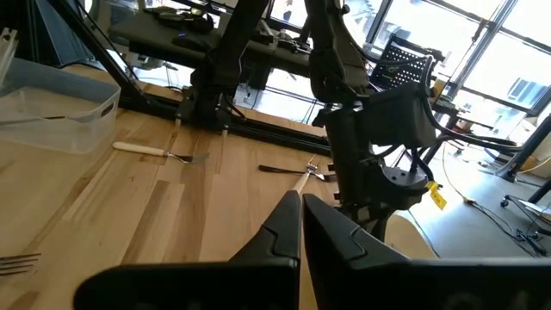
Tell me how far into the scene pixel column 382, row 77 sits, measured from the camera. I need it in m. about 2.280 m
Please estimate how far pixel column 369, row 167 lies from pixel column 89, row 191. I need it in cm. about 39.1 cm
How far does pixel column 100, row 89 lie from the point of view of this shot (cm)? about 58.3 cm
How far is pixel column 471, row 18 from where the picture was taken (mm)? about 3585 mm
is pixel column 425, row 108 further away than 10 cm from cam yes
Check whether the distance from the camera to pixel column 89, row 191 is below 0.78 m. yes
